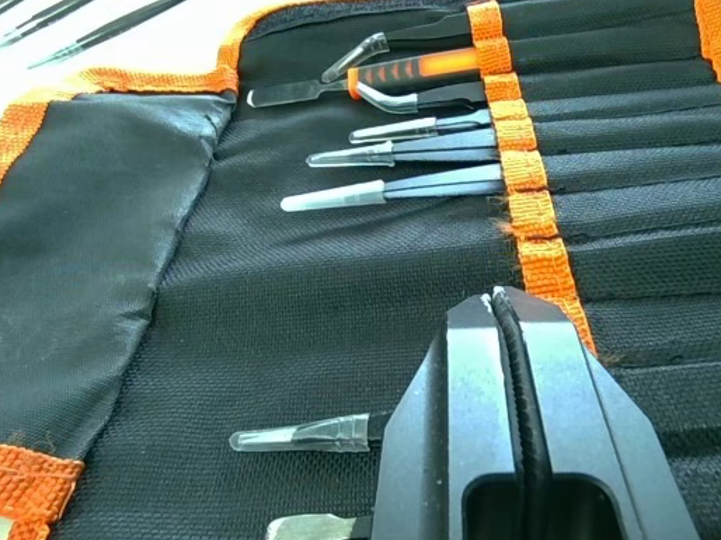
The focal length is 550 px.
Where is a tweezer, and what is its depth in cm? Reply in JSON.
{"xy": [483, 180], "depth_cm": 14.0}
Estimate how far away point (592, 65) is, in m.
0.176
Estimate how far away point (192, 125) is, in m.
0.166
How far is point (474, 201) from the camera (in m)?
0.138
